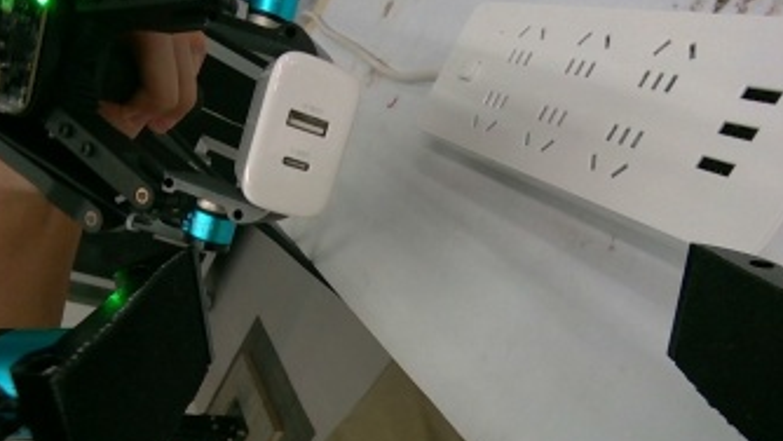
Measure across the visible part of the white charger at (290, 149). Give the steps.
Physical size ≈ 4.6 cm
Endpoints: (273, 209), (317, 60)
Apparent size = √((317 - 273)² + (209 - 60)²) = 155 px
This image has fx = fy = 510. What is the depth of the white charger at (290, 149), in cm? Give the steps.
Depth = focal length · physical size / apparent size = 510 · 4.6 / 155 = 15.1 cm
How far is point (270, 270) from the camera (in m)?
1.75
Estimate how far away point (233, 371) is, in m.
1.75
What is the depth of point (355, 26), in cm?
49.5
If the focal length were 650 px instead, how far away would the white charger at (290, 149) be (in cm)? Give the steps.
Depth = focal length · physical size / apparent size = 650 · 4.6 / 155 = 19.3 cm
